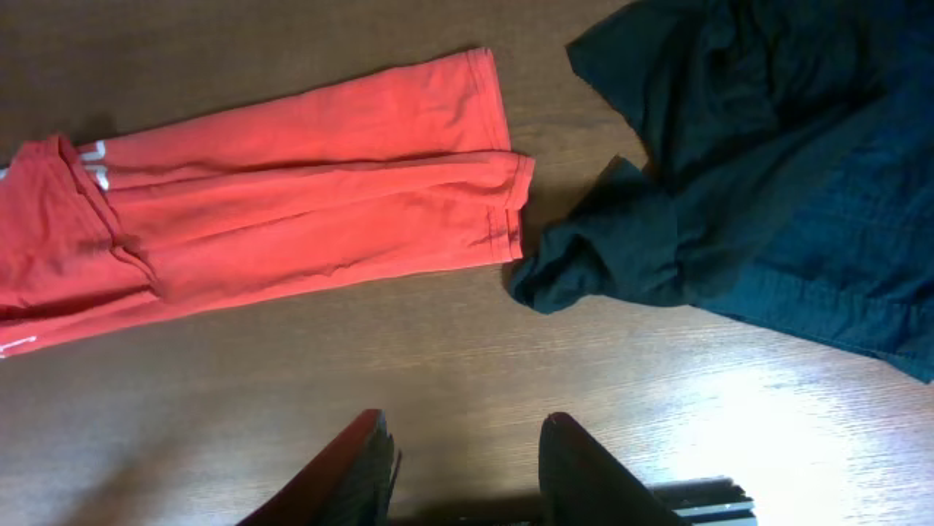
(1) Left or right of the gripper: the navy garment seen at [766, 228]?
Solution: right
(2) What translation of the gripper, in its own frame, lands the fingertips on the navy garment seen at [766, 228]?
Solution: 0.214 m right, 0.046 m down, 0.243 m forward
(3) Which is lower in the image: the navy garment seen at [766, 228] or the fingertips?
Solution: the fingertips
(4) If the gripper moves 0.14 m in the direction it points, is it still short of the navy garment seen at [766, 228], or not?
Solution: yes
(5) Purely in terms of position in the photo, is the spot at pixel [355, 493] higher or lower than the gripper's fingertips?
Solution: lower
